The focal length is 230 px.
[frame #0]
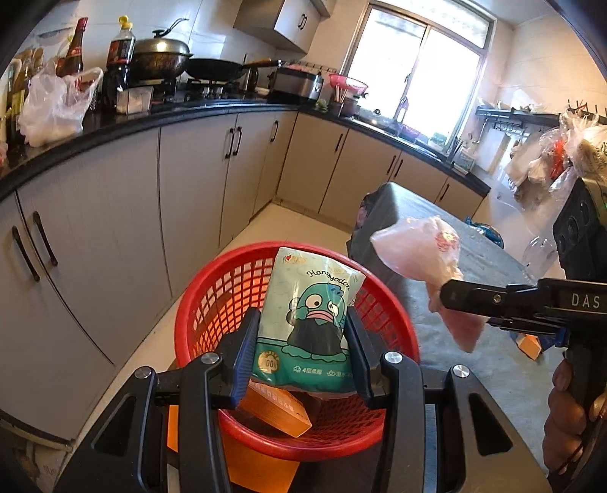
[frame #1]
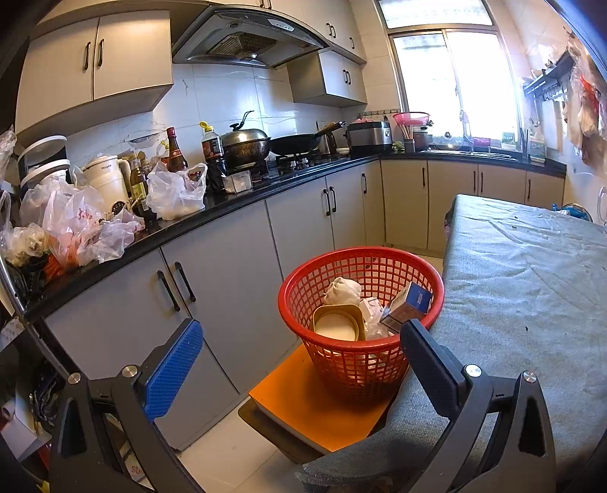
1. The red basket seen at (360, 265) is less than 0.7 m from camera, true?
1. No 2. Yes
2
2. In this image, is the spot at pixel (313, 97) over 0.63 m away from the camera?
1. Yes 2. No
1
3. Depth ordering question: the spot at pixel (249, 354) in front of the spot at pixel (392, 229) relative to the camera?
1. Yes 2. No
1
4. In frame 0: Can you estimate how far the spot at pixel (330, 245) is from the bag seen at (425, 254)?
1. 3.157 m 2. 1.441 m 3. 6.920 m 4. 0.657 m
2
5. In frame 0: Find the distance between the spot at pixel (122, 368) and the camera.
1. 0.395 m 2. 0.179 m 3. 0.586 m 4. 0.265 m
3
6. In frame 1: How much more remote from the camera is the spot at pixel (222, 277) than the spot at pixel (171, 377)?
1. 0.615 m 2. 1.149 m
1
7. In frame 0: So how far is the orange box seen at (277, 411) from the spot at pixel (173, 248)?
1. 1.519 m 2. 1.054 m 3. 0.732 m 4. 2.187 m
3
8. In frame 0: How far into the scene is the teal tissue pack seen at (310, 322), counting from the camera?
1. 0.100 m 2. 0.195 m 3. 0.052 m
1
